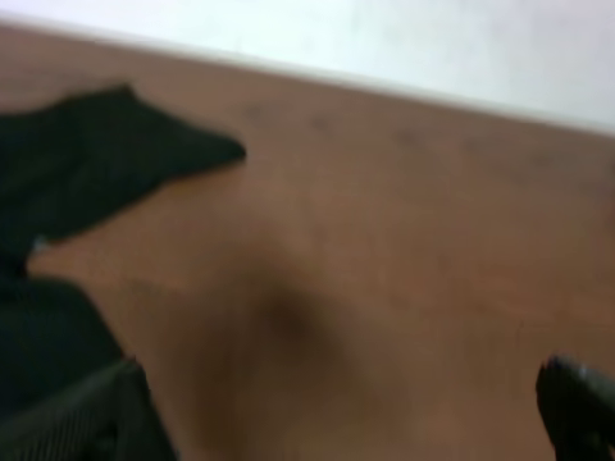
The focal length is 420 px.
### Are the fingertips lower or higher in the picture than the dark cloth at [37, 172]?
lower

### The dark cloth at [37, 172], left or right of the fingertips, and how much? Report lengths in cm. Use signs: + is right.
-27.1

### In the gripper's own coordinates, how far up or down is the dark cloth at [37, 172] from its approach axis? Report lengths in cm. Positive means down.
4.1

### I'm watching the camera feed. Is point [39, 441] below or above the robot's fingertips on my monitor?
below

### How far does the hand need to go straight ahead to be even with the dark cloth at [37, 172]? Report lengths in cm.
27.8

